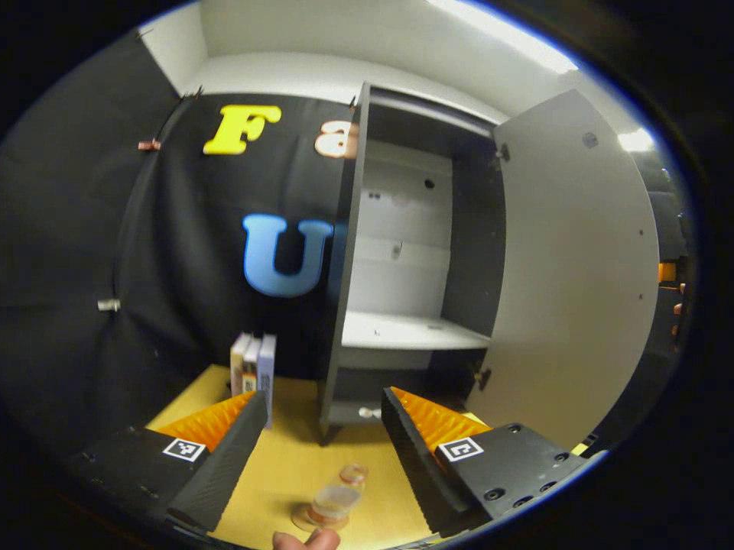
Which one is closer up, the spot at (375, 402) or the spot at (473, 188)?
Answer: The spot at (375, 402)
Which one is closer up, the spot at (320, 448) or the spot at (226, 224)?
Answer: The spot at (320, 448)
Which one is closer up, the table located at (294, 458) or the spot at (463, 151)?
Answer: The table located at (294, 458)
Which one is closer up, the spot at (229, 290) or the spot at (518, 241)?
Answer: The spot at (518, 241)
What's the as-the-crow-flies distance from the spot at (463, 151) to the table located at (294, 458)?
Answer: 105.4 cm
Please compute the straight-line distance between the spot at (518, 241) and the spot at (375, 402).
Answer: 52.0 cm
